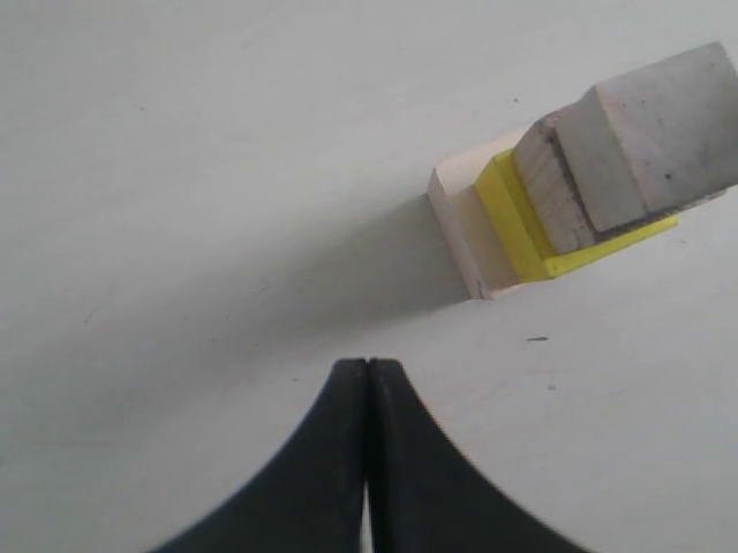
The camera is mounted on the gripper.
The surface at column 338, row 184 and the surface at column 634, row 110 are 25 centimetres apart.
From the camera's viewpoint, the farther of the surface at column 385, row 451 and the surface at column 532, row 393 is the surface at column 532, row 393.
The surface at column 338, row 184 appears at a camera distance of 39 centimetres.
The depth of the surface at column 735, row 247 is 38 centimetres.
